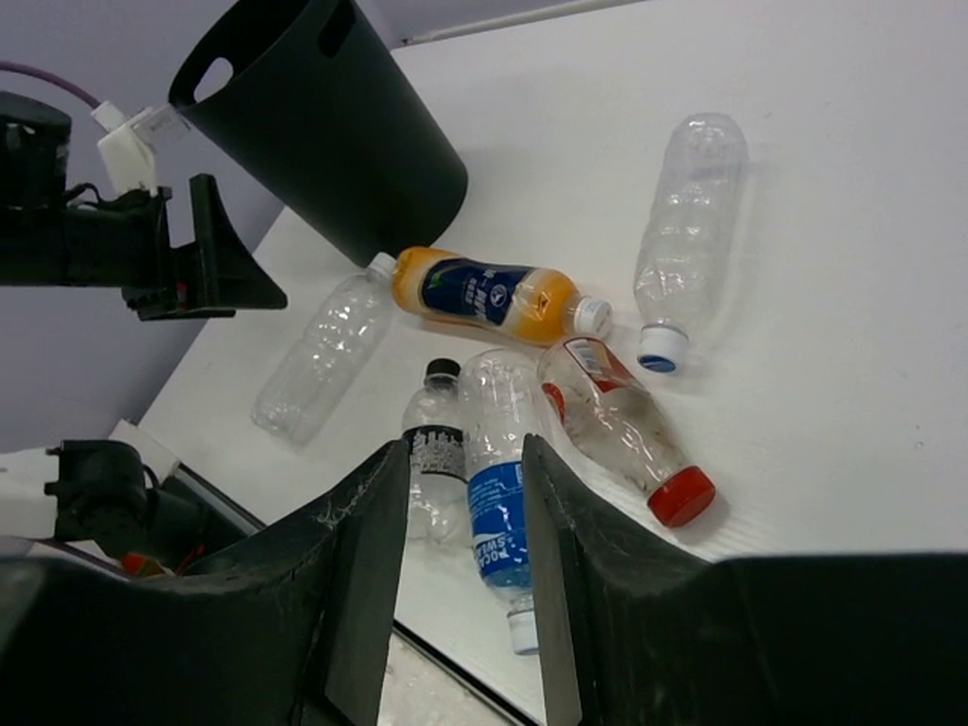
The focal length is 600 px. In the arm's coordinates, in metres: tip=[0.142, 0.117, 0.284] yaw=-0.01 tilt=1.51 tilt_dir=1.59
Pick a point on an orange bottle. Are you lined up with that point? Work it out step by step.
Orange bottle: at (536, 306)
Spot straight below the gripper: (710, 639)
Error right in the image ≈ -0.065 m
Error up in the image ≈ 0.234 m
Image right, in the arm's axes = (cos(yaw), sin(yaw)) = (cos(-0.01), sin(-0.01)) = (1.000, -0.010)
Image up, in the arm's axes = (-sin(yaw), cos(yaw)) = (0.010, 1.000)
Move = error right × image right + error up × image up = -0.065 × (1.000, -0.010) + 0.234 × (0.010, 1.000) = (-0.063, 0.235) m
Goal = tip + move = (0.142, 0.117) + (-0.063, 0.235) = (0.079, 0.352) m
Distance to move = √((-0.063)² + 0.235²) = 0.243 m
Lined up (within 0.02 m)? 0.243 ≥ 0.02, so no
